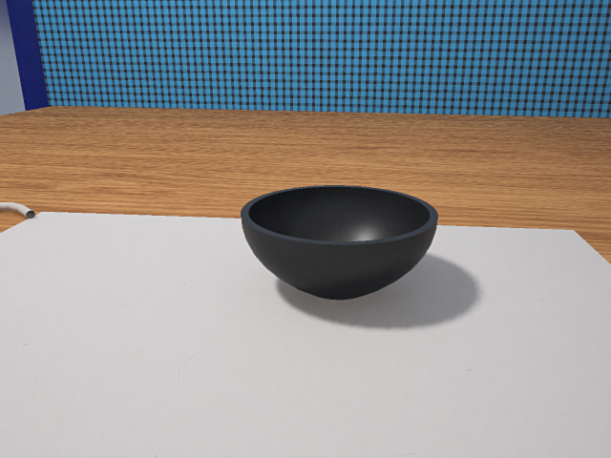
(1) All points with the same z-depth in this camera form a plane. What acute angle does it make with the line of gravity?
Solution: 19 deg
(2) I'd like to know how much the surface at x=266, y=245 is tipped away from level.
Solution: 81 deg
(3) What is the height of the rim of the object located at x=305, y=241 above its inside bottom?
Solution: 3.5 cm
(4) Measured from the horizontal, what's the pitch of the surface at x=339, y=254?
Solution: 85 deg
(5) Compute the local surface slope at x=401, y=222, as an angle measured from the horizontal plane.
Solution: 67 deg
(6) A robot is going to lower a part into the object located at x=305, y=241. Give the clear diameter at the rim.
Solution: 8.4 cm
